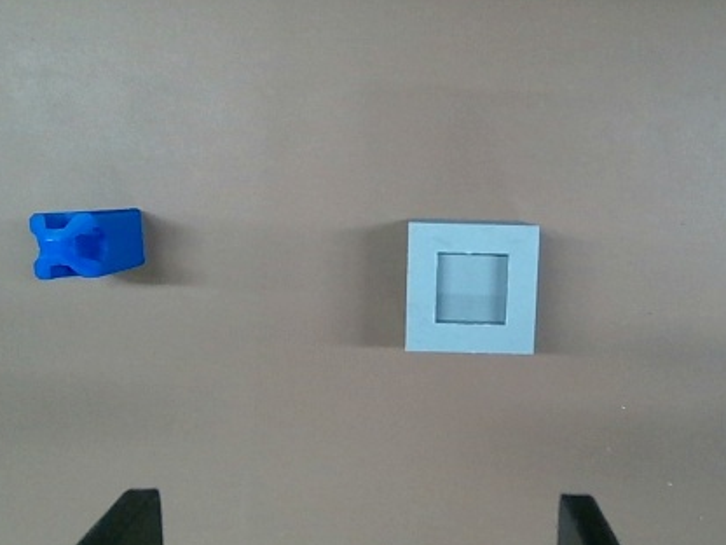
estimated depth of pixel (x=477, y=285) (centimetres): 46.8
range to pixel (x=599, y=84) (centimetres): 51.8
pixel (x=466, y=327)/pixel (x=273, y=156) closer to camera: pixel (x=466, y=327)
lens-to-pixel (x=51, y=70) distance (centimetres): 54.5
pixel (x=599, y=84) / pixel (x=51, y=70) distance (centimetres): 43.4
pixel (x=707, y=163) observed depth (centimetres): 51.9
